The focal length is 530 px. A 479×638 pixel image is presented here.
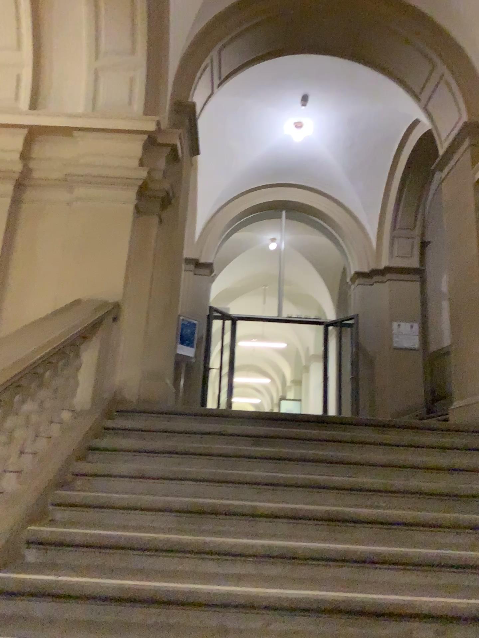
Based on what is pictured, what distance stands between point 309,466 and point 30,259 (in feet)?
9.79

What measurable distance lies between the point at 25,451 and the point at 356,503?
6.26ft

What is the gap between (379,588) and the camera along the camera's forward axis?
2402 mm

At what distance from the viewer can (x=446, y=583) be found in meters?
2.47

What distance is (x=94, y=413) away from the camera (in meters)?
4.01

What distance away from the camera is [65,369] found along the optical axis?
3543 millimetres

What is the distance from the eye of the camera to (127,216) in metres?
4.66

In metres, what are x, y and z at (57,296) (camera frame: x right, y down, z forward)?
(-1.57, -0.18, 4.55)

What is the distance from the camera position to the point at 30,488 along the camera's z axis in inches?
113

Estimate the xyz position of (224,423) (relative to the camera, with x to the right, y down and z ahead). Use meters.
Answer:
(-0.12, 0.83, 4.12)

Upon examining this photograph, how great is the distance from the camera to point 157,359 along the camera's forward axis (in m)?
4.88

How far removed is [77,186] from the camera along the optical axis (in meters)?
4.72

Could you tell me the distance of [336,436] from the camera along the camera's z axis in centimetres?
396

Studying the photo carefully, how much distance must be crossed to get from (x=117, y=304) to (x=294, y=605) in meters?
2.83

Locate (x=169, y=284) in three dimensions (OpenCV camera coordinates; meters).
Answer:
(-0.67, -0.31, 5.00)
